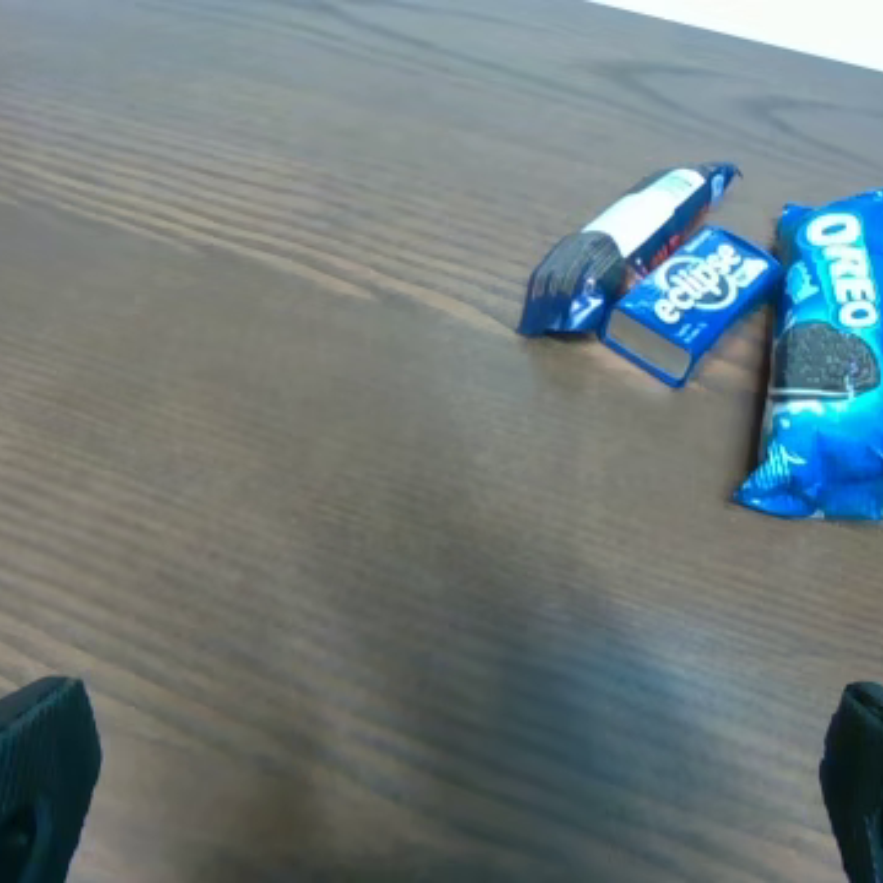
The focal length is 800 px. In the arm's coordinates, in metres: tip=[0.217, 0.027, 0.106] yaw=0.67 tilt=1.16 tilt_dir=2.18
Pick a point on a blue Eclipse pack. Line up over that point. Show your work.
Blue Eclipse pack: at (719, 273)
Spot straight below the gripper: below the image
Gap right in the image ≈ 0.120 m
Gap up in the image ≈ 0.222 m
Image right, in the arm's axes = (cos(yaw), sin(yaw)) = (cos(0.67), sin(0.67)) = (0.784, 0.621)
Image up, in the arm's axes = (-sin(yaw), cos(yaw)) = (-0.621, 0.784)
Move = gap right × image right + gap up × image up = 0.120 × (0.784, 0.621) + 0.222 × (-0.621, 0.784) = (-0.044, 0.249) m
Target = tip + move = (0.217, 0.027) + (-0.044, 0.249) = (0.173, 0.276) m
Distance to move = √((-0.044)² + 0.249²) = 0.253 m
Lined up before the move (within 0.02 m)? 0.253 ≥ 0.02, so no
